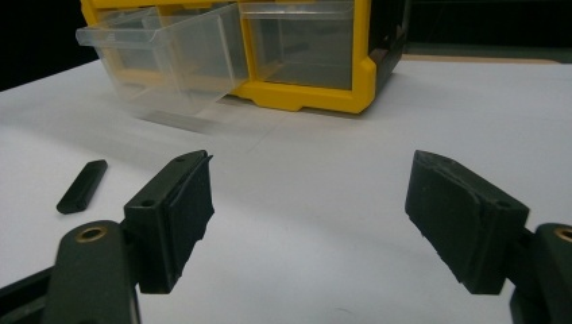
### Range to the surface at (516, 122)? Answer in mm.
260

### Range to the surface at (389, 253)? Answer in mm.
164

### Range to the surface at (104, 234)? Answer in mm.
64

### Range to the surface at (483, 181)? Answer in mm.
78

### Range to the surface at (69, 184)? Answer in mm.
247

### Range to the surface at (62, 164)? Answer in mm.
275

